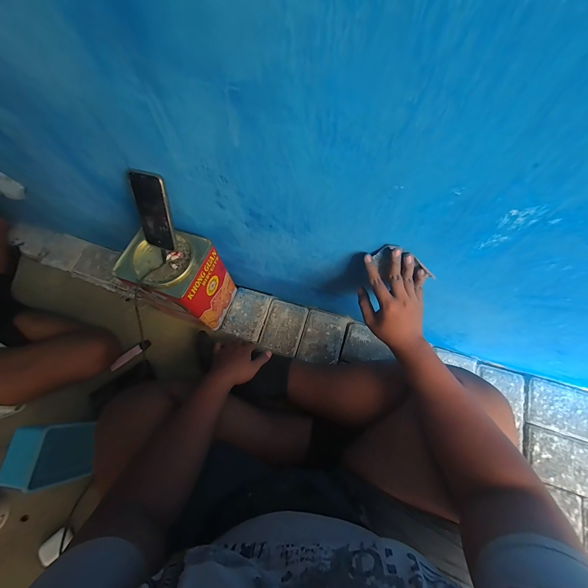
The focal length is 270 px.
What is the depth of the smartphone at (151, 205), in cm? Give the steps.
Edge pixels: (144, 172), (164, 249)
Physical size parallel to the image plane ≈ 14.8 cm
Size in the image = √((164 − 144)² + (249 − 172)²) = 80 px
Depth = focal length × physical size / size in the image = 270 × 14.8 / 80 = 50.0 cm
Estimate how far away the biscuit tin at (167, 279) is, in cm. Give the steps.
Edge pixels: (126, 246), (233, 298)
Physical size parallel to the image plane ≈ 29.7 cm
Size in the image = √((233 − 126)² + (298 − 246)²) = 119 px
Depth = focal length × physical size / size in the image = 270 × 29.7 / 119 = 67.4 cm
